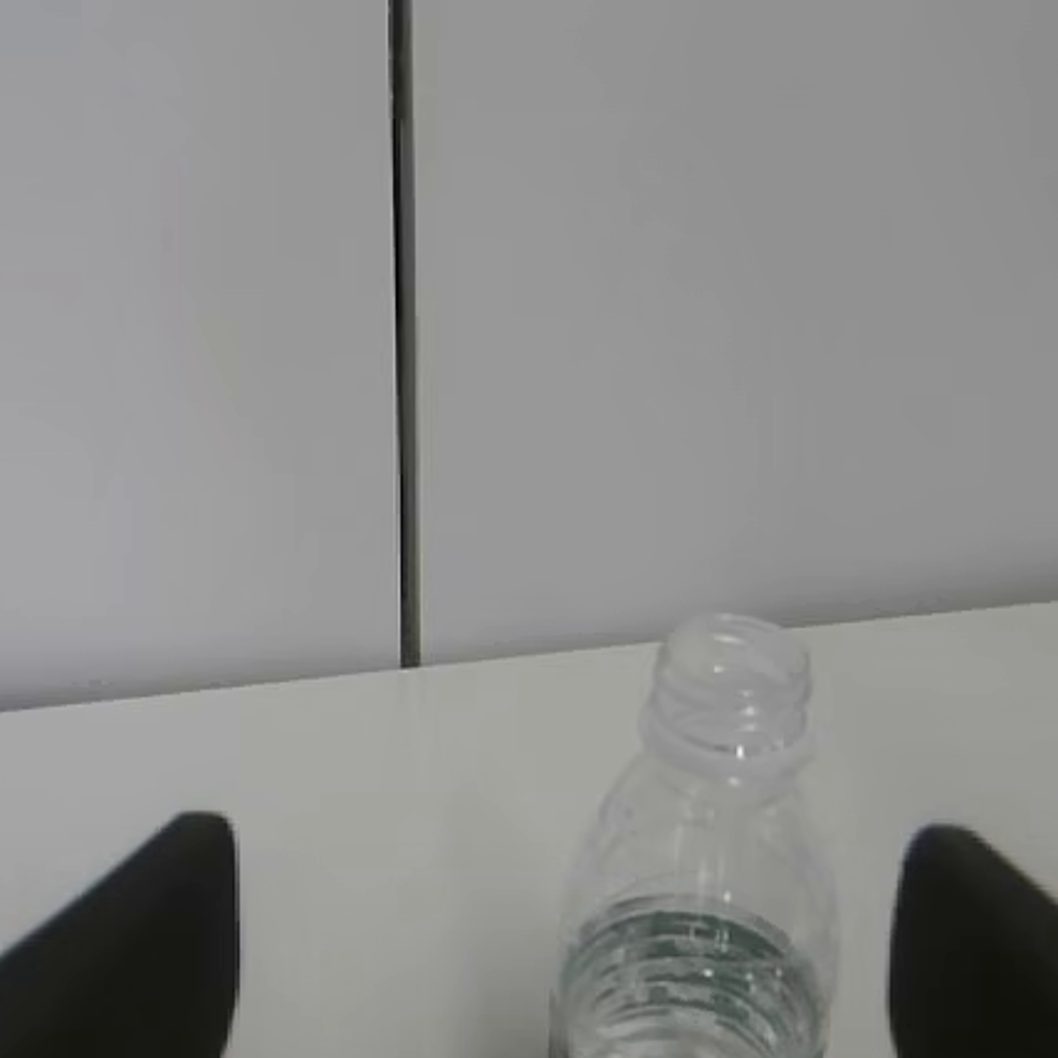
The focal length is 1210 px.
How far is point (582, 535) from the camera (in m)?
0.532
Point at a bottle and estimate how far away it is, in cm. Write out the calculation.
Position in the image: (690, 1002)
Endpoints: (566, 895), (833, 914)
Size in the image = √((833 − 566)² + (914 − 895)²) = 268 px
Actual size ≈ 5.4 cm
Distance from the camera = focal length × actual size ÷ size in the image = 1210 × 5.4 ÷ 268 = 24.4 cm
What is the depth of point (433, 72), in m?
0.422
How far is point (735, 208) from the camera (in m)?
0.482
